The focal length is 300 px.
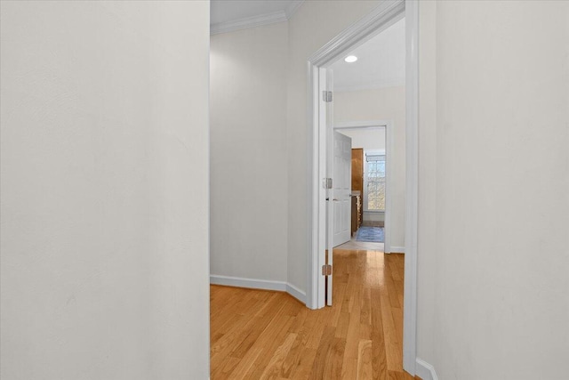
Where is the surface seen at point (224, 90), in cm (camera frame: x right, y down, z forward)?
(-62, -103, 310)

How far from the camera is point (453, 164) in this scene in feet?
3.89

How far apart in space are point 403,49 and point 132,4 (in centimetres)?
374

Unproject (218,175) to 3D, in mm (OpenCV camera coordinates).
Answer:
(-690, -148, 3107)

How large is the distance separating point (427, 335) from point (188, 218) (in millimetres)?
1291

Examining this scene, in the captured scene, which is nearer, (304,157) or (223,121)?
(304,157)

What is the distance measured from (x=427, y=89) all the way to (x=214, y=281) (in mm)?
2632

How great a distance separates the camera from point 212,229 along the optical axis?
3.13m

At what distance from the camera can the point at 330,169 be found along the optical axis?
2564 millimetres

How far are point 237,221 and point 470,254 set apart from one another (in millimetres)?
2319

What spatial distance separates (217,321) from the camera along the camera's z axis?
2223mm

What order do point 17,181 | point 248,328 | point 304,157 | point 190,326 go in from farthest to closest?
point 304,157
point 248,328
point 190,326
point 17,181

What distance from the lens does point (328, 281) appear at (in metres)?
2.52

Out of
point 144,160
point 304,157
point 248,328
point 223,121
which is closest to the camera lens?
point 144,160

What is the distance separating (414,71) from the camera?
1.55m

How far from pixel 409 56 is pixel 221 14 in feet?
6.86

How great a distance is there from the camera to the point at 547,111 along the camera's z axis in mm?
622

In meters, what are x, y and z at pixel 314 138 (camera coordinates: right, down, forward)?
(0.25, -0.43, 2.49)

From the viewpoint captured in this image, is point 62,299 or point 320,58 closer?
point 62,299

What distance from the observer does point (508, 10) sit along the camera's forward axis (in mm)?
771

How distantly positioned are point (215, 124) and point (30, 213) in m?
2.69

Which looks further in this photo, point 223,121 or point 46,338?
point 223,121

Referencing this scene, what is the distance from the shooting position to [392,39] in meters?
3.46
